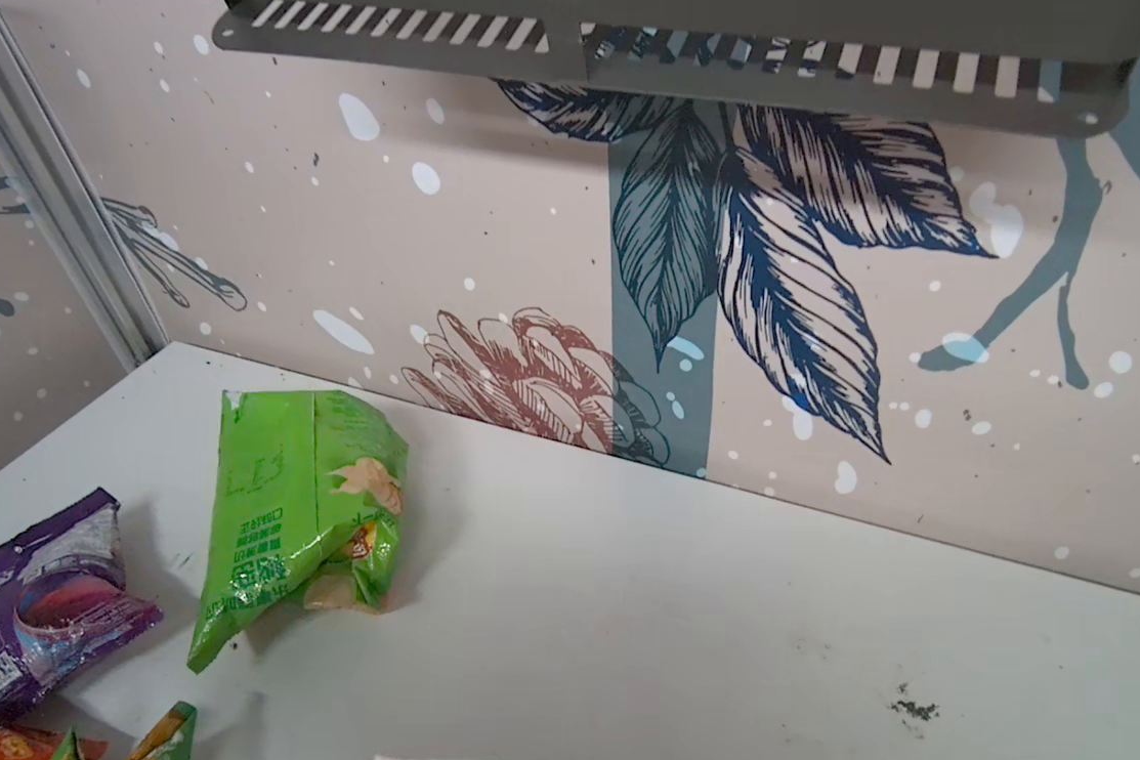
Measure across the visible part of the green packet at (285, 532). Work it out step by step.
Real span ≈ 12.8 cm
Edges: (212, 523), (397, 548)
Span in the image = √((397 − 212)² + (548 − 523)²) = 187 px
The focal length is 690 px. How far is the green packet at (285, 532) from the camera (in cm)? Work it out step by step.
Distance from the camera = focal length × real span / span in the image = 690 × 12.8 / 187 = 47.2 cm
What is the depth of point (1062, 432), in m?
0.47
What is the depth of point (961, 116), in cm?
24.5
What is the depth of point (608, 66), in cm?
27.2
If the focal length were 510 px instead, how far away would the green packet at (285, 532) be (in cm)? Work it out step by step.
Distance from the camera = focal length × real span / span in the image = 510 × 12.8 / 187 = 34.9 cm
